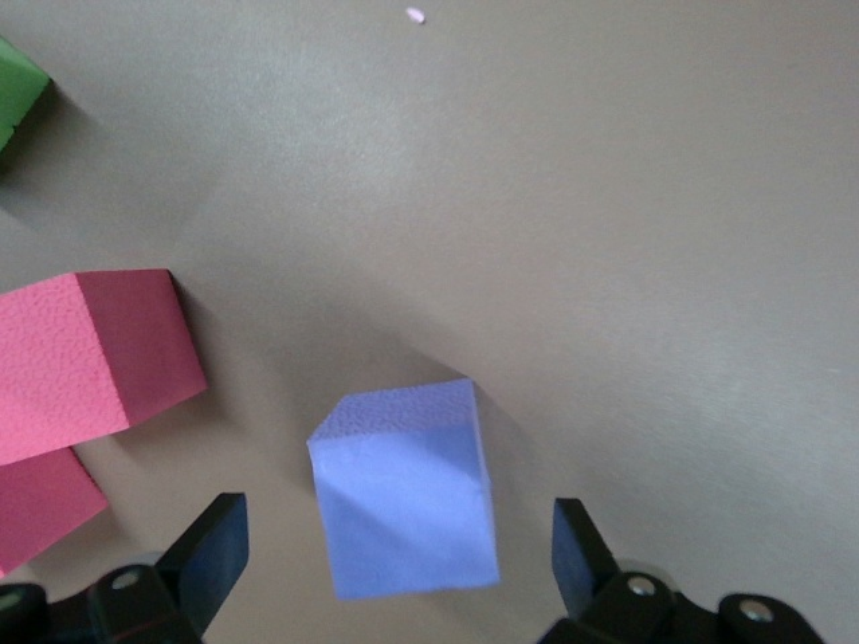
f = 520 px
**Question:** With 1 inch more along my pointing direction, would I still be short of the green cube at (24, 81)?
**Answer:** yes

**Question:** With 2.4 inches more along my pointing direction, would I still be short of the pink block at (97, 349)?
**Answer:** no

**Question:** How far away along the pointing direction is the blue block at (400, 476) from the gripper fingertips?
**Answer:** approximately 0.6 inches

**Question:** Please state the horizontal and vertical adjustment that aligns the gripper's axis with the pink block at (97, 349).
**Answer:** left 4.3 inches, then up 2.1 inches

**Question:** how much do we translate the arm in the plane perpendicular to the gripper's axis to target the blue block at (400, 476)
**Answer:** left 0.0 inches, then up 0.4 inches

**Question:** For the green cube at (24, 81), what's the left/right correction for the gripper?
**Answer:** left 6.5 inches

